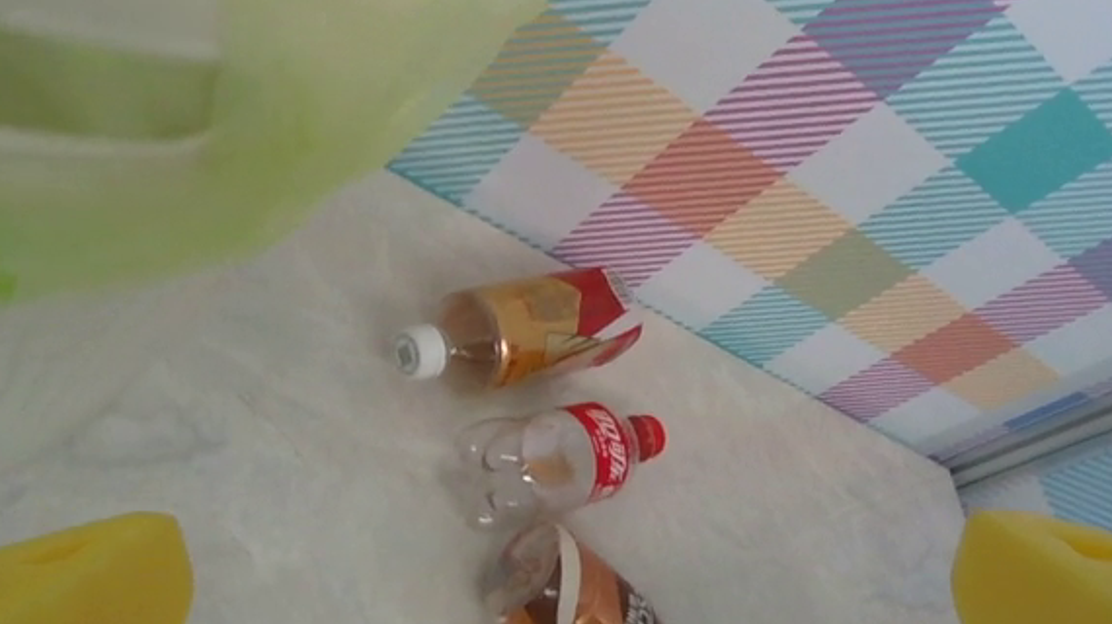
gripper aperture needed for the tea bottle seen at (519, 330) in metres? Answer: 0.062
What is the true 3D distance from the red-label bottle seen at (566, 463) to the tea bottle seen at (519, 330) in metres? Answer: 0.081
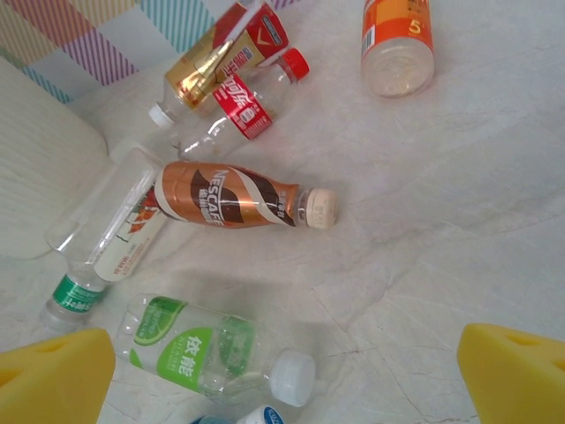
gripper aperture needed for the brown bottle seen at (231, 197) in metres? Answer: 0.051
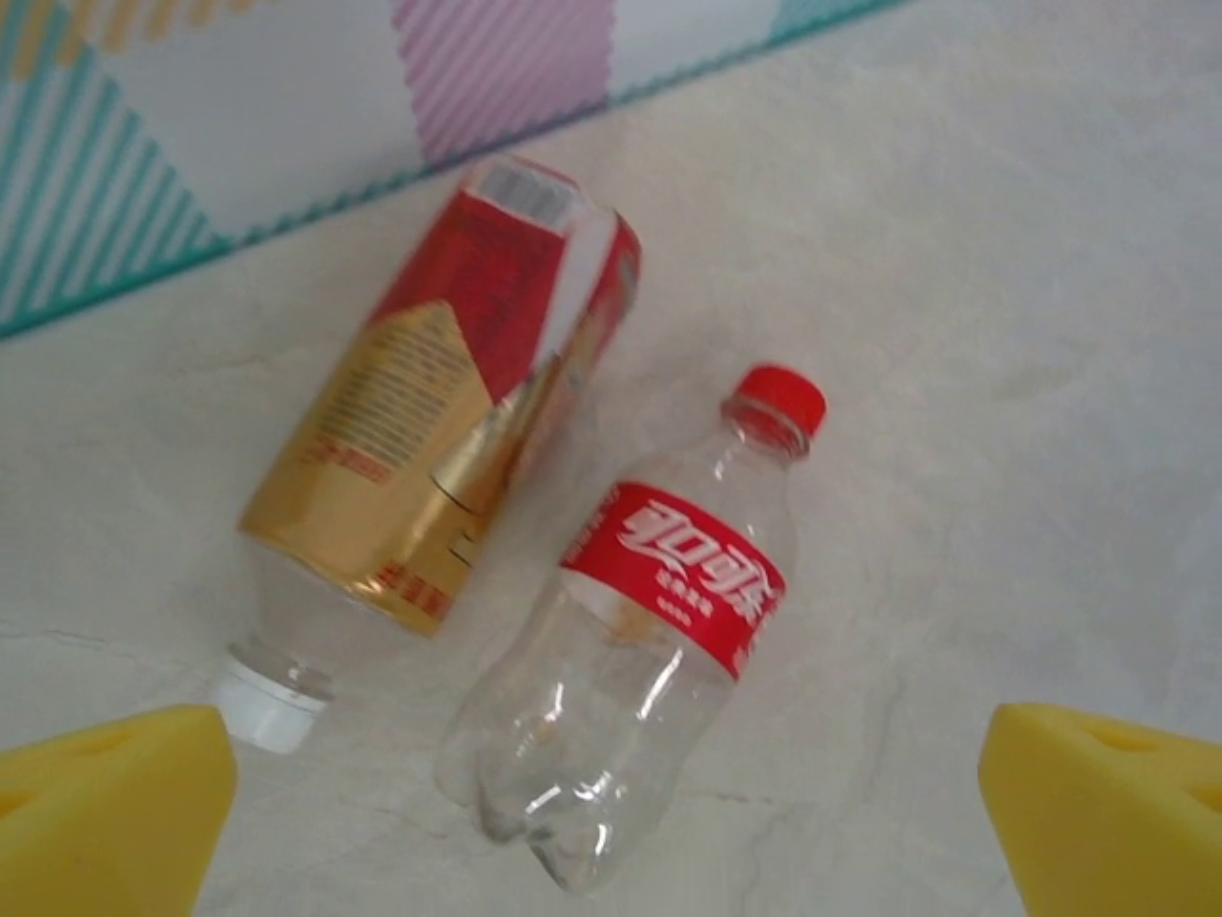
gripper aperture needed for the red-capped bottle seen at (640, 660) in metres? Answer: 0.058
